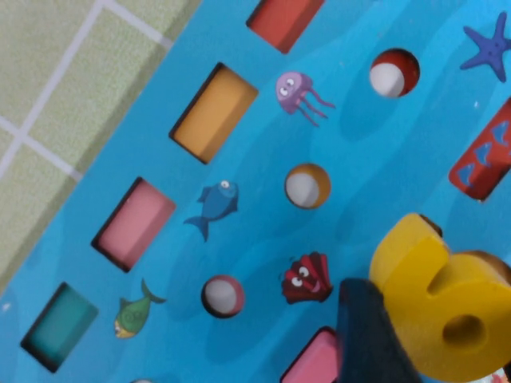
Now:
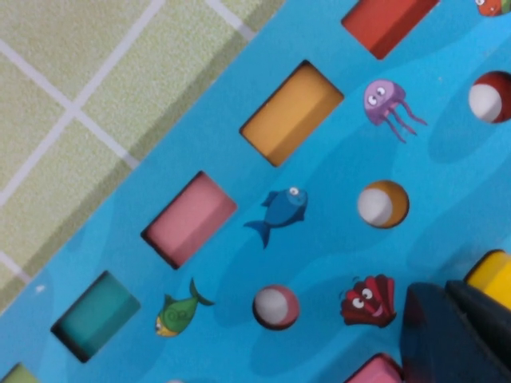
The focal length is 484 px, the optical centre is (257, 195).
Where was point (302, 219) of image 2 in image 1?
[236, 209]
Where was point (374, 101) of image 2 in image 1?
[285, 92]
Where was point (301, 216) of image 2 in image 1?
[235, 207]
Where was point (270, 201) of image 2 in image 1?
[205, 197]
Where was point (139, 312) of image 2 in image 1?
[98, 318]
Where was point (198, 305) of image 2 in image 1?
[151, 303]
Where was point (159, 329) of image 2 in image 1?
[118, 331]
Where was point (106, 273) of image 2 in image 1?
[64, 284]
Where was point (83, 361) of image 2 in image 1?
[53, 371]
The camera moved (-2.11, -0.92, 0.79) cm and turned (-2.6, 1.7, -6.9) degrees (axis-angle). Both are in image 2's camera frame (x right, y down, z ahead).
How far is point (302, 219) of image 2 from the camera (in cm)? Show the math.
In image 1: (236, 209)
Lens distortion: small
Without the rotation = (236, 209) rotated by (2.6, -1.7, 6.9) degrees = (221, 184)
Parallax in x = 221 - 302 = -81 px
Pixels from centre = 221 - 257 = -36 px
Depth = (focal length * move right - pixels from centre * move ahead) / parallax = (484 * (-2.11) - (-36) * 0.79) / (-81) = (-1021.24 - (-28.44)) / (-81) = -992.8 / (-81) = 12.3 cm
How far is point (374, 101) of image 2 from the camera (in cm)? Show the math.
In image 1: (285, 92)
Lens distortion: small
Without the rotation = (285, 92) rotated by (2.6, -1.7, 6.9) degrees = (284, 72)
Parallax in x = 284 - 374 = -90 px
Pixels from centre = 284 - 257 = 27 px
Depth = (focal length * move right - pixels from centre * move ahead) / parallax = (484 * (-2.11) - 27 * 0.79) / (-90) = (-1021.24 - 21.33) / (-90) = -1042.57 / (-90) = 11.6 cm
